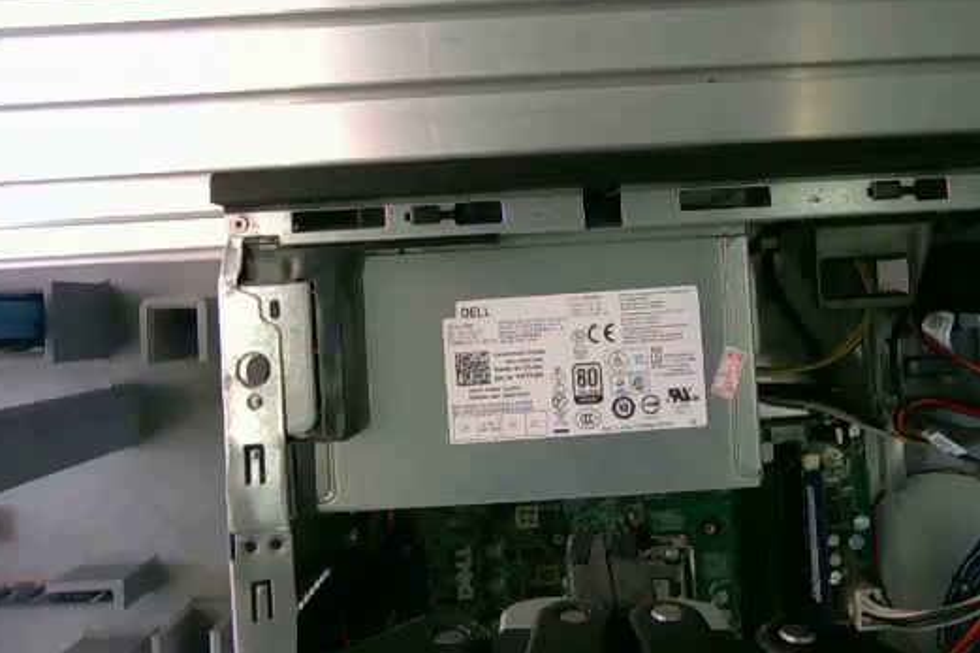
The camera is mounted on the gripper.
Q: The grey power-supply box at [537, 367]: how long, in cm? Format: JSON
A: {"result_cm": 11.5}
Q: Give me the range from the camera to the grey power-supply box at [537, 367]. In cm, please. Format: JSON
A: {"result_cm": 22.3}
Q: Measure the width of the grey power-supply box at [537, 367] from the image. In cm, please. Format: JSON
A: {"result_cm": 7.7}
